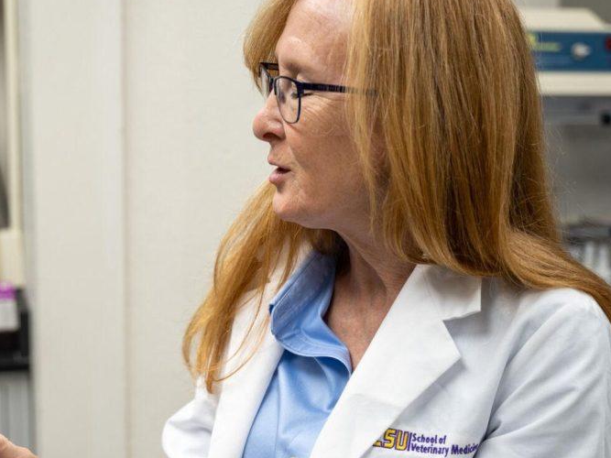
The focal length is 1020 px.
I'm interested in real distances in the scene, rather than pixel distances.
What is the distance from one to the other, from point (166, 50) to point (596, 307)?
124 cm

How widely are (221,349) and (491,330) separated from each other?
1.14 feet

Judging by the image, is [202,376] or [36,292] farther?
[36,292]

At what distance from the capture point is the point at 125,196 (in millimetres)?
2060

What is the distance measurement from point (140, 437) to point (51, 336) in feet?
0.93

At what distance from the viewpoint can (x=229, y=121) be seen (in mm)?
2075

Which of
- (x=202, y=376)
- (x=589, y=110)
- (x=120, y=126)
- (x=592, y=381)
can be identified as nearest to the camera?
(x=592, y=381)

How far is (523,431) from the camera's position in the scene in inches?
38.6

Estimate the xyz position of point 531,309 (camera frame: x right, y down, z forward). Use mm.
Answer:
(223, 80, 1031)

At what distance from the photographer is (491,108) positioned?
3.33ft

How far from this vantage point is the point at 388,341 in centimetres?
108

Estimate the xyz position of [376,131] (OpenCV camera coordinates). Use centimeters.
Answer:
(7, -10, 103)

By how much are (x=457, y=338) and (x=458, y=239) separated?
0.10 m

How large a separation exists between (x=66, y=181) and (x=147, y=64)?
29 cm

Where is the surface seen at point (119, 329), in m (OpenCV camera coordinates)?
(-0.38, 0.21, 2.08)

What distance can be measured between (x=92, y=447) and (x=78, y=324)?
265 millimetres

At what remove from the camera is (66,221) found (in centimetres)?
209

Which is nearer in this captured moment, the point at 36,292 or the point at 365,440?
the point at 365,440

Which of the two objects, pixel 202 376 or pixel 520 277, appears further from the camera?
pixel 202 376

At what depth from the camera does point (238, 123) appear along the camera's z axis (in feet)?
6.82

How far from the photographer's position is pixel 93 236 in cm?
209

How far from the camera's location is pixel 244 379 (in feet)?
3.87

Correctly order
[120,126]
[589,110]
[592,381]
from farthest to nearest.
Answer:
1. [589,110]
2. [120,126]
3. [592,381]
